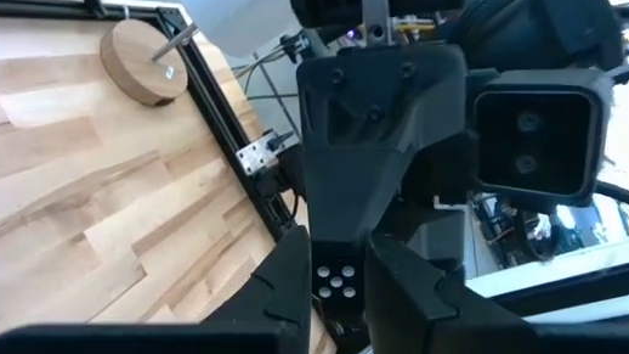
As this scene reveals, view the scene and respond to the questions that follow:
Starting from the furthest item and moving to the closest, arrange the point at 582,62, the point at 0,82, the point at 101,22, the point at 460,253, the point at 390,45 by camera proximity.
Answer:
the point at 101,22
the point at 0,82
the point at 582,62
the point at 460,253
the point at 390,45

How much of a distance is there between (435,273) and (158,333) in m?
0.056

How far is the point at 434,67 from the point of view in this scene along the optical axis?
0.134 m

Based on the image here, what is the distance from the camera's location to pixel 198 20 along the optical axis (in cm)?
50.0

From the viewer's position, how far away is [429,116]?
13.8 centimetres

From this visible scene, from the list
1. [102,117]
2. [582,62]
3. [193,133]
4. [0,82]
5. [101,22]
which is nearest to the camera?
[582,62]

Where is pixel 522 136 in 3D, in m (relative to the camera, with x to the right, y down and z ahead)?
(0.086, -0.017, 0.165)

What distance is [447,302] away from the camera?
2.57 inches

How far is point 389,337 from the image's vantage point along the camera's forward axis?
3.05 inches

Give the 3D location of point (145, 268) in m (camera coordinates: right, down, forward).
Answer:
(-0.219, 0.117, 0.499)

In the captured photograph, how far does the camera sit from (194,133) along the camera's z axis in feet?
2.261

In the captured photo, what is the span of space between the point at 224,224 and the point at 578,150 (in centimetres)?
57.4

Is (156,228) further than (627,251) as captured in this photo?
No

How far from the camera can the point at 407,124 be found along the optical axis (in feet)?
0.425

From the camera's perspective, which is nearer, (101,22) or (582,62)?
(582,62)

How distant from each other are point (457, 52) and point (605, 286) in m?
0.639

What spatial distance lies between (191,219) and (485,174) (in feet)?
1.661

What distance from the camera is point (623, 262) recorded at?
601 mm

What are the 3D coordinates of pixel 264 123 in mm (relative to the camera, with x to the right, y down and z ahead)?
(-118, -124, 908)

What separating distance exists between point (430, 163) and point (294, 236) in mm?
99

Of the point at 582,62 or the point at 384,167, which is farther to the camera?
the point at 582,62

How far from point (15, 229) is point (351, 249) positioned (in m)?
0.425

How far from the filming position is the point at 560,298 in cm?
62.4
